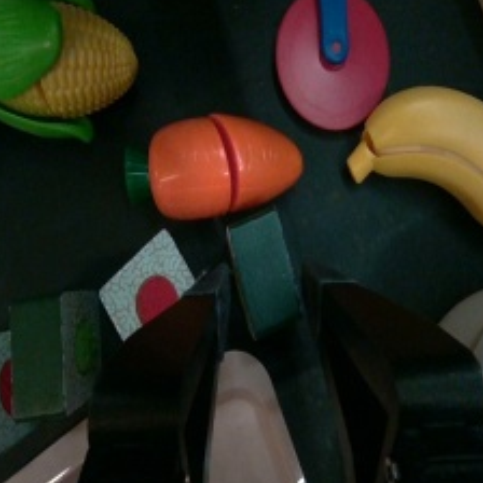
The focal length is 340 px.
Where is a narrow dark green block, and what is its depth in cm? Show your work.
Location: (257, 270)
Edge pixels: (237, 281), (292, 266)
Size in pixels = √((292 - 237)² + (281 - 266)²) = 57 px
Real size ≈ 2.1 cm
Depth = focal length · real size / size in pixels = 340 · 2.1 / 57 = 12.5 cm
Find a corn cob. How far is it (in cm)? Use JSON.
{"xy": [48, 52], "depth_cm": 13.3}
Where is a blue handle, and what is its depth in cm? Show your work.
Location: (333, 52)
Edge pixels: (319, 13), (345, 12)
Size in pixels = √((345 - 319)² + (13 - 12)²) = 26 px
Real size ≈ 1.2 cm
Depth = focal length · real size / size in pixels = 340 · 1.2 / 26 = 15.7 cm
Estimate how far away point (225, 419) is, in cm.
15.4
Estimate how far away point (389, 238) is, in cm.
16.2
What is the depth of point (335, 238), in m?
0.161
